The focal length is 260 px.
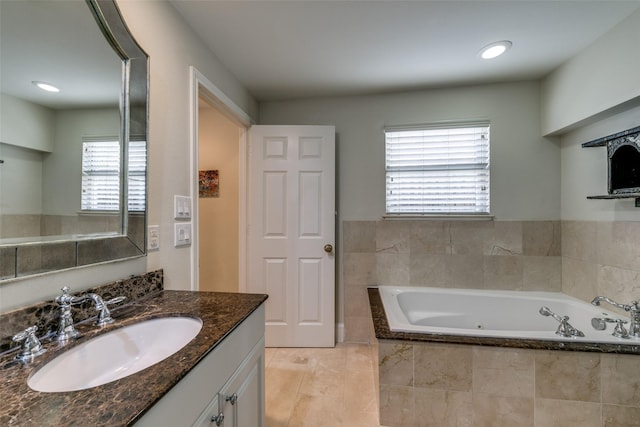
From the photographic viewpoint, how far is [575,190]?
6.73 feet

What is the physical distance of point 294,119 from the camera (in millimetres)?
2555

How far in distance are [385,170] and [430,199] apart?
1.60ft

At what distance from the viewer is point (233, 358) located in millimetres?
932

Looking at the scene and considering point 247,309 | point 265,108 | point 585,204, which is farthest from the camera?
point 265,108

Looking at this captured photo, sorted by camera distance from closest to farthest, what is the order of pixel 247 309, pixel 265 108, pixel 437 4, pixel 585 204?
pixel 247 309, pixel 437 4, pixel 585 204, pixel 265 108

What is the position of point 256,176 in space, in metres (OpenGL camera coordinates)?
(-0.57, 0.33, -2.34)

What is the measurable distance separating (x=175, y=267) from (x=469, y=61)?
241 cm

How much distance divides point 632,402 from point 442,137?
2.00 m

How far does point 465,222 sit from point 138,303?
2409mm

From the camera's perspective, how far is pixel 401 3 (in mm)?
1400

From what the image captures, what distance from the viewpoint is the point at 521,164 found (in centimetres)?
225

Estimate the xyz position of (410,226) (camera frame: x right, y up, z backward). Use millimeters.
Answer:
(828, -119, -2381)

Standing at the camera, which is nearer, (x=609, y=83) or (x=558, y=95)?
(x=609, y=83)

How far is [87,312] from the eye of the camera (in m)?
0.93

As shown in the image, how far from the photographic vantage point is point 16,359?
2.19 ft

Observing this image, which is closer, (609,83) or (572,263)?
(609,83)

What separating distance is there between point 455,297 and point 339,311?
1037mm

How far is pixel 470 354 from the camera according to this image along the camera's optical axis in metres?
1.39

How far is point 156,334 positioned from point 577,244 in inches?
112

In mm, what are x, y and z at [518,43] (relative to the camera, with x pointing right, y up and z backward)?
(1309, 1121, -1715)

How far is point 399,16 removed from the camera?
4.89 feet
